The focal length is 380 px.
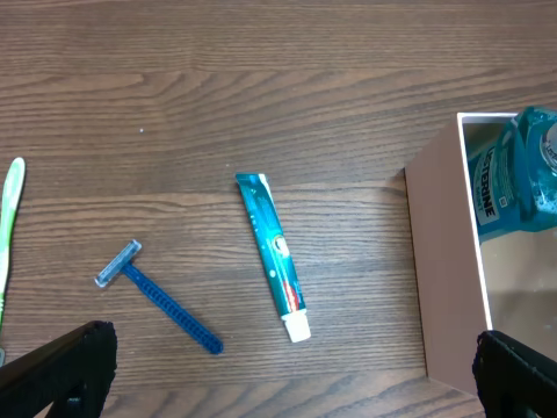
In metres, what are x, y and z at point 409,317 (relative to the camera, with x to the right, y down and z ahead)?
(0.111, 0.092, 0.314)

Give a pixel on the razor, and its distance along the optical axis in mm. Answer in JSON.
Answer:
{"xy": [170, 305], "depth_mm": 303}

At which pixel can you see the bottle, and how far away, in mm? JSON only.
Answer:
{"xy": [519, 186], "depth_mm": 217}

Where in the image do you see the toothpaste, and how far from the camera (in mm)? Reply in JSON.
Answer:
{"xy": [274, 258], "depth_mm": 303}

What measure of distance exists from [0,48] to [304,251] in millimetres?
348

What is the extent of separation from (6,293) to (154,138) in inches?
6.84

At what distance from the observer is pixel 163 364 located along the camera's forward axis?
299 millimetres

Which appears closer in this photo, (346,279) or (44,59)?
(346,279)

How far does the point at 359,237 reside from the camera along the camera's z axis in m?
0.331

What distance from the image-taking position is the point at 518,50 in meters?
0.390

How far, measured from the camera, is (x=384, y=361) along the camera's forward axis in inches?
11.98

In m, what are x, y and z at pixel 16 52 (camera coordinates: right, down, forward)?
(-0.250, -0.149, 0.368)

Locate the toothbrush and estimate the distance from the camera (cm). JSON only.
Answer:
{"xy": [0, 261], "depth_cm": 31.1}

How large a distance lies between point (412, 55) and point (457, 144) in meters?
0.179

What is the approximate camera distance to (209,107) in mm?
359

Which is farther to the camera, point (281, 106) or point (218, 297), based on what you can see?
point (281, 106)

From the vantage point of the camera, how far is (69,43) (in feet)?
1.222

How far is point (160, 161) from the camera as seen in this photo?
0.343 meters

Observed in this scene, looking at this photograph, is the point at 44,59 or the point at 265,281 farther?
the point at 44,59

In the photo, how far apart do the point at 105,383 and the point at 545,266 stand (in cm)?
36.9

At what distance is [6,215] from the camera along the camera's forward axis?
12.67 inches
